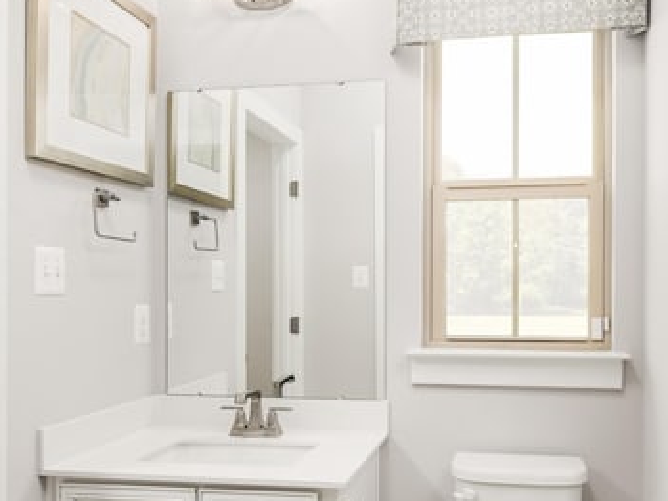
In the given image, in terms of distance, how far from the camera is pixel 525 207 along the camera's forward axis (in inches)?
84.3

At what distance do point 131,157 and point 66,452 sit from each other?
0.87 meters

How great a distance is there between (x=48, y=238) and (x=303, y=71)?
3.14ft

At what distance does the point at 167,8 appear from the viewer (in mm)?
2399

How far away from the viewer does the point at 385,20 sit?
88.0 inches

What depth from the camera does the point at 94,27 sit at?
6.56ft

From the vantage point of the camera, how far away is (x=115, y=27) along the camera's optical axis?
2102 millimetres

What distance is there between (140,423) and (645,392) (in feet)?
5.01

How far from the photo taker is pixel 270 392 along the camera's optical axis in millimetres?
2223

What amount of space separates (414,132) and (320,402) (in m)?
0.90

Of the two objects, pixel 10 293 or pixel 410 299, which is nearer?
pixel 10 293

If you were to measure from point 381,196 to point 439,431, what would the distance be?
76 cm

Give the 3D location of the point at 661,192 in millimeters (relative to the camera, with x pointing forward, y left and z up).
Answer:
(1790, -857, 152)

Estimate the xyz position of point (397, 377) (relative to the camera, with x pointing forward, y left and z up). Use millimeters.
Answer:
(2166, -200, -402)

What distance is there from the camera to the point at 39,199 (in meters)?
1.75

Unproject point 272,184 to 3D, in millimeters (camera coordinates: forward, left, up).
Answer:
(2291, 193, 208)

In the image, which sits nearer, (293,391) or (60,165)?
(60,165)

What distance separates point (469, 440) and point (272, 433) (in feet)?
1.98

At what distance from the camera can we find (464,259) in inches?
85.6

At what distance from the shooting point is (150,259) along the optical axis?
7.57 ft
